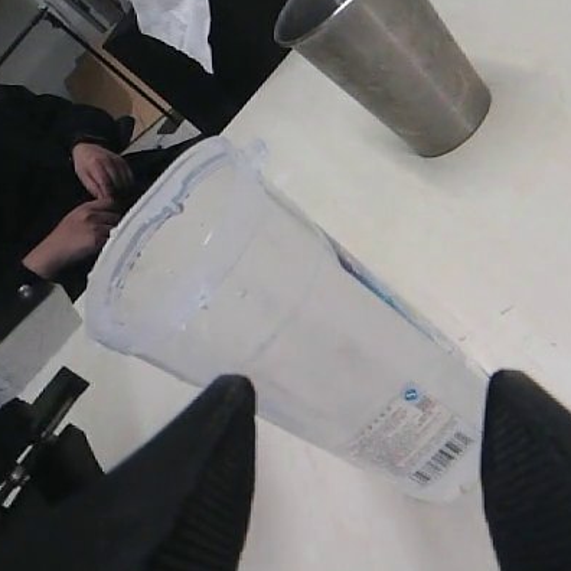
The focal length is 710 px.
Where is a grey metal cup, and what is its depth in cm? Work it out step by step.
Pixel: (359, 19)
Edge pixels: (354, 99), (431, 3)
Size in the image = √((431 − 354)² + (99 − 3)²) = 123 px
Physical size ≈ 6.8 cm
Distance from the camera = focal length × physical size ÷ size in the image = 710 × 6.8 ÷ 123 = 39.3 cm
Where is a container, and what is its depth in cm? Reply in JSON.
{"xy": [215, 280], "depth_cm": 21.1}
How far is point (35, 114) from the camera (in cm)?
122.3
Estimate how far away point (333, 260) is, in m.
0.25
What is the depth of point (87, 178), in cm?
114.2
